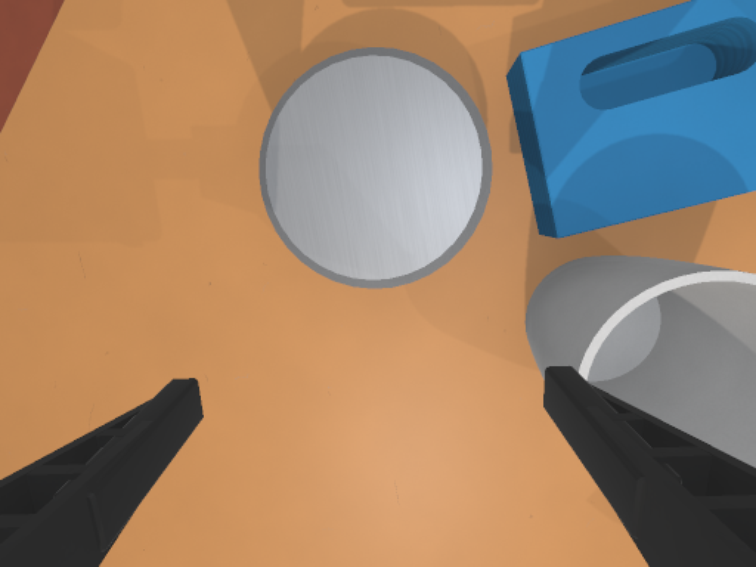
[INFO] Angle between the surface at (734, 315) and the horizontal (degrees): 88
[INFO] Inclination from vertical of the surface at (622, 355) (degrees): 90
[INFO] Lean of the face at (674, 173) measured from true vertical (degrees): 90
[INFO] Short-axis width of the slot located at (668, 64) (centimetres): 1.8
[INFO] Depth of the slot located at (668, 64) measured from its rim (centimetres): 2.3
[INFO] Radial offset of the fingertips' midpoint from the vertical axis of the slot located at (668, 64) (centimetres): 12.9
